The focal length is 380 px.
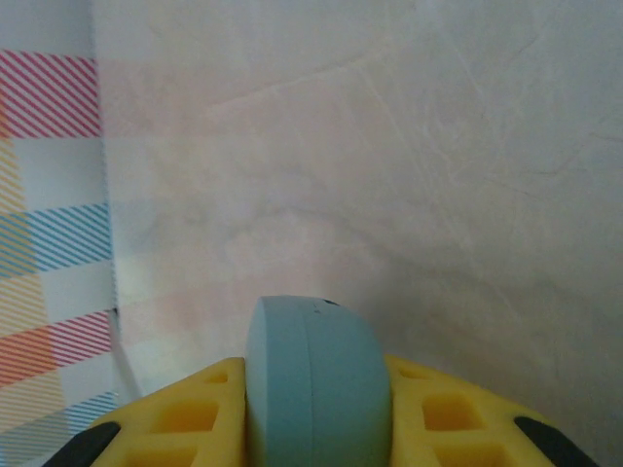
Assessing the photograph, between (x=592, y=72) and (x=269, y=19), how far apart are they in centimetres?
10.4

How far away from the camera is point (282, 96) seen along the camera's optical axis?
0.133 metres

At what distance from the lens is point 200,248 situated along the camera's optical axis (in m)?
0.219

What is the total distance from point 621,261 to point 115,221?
428mm

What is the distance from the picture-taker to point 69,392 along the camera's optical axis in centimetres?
59.1

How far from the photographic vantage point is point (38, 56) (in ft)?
1.282

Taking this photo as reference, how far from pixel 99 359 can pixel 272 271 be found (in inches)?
22.43

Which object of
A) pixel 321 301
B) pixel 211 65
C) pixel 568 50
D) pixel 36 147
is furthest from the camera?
pixel 36 147

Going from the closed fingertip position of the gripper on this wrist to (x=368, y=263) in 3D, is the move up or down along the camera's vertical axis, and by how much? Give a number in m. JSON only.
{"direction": "up", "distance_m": 0.027}

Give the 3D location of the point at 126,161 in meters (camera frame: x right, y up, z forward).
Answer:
(-0.154, 0.062, 0.324)

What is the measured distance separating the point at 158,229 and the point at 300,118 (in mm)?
191

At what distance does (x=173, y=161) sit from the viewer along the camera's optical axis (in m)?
0.231

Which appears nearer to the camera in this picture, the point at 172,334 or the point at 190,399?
the point at 190,399

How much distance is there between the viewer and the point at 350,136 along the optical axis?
111mm

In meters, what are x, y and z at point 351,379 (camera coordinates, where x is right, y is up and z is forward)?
(0.008, -0.027, 0.072)

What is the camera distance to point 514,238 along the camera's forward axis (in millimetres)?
78

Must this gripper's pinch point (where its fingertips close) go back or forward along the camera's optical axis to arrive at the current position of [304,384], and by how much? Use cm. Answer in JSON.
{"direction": "back", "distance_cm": 2.3}

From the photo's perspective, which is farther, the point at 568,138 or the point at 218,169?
the point at 218,169

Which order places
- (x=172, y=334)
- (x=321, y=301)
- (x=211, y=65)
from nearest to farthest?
1. (x=321, y=301)
2. (x=211, y=65)
3. (x=172, y=334)

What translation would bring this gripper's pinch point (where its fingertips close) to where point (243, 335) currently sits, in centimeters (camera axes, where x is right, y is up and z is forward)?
(-3.3, -1.5, 9.9)

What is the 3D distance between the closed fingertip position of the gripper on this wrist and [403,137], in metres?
0.064

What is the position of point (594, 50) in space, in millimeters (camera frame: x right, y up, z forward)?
(48, 31, 63)

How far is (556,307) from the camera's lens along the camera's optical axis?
0.243 ft

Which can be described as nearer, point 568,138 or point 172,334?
point 568,138

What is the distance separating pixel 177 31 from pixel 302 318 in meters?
0.180

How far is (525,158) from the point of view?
0.074 m

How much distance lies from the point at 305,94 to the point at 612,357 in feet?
0.339
